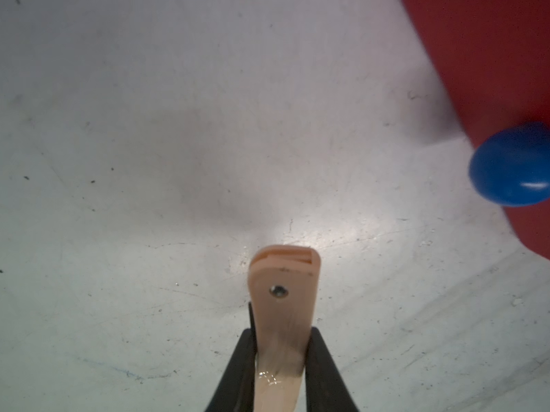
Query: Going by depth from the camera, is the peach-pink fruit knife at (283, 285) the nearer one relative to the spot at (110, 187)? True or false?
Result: True.
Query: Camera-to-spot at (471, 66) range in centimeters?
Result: 10.1 cm.
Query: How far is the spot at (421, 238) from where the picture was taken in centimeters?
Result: 14.5 cm.
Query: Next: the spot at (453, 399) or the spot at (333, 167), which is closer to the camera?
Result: The spot at (333, 167).
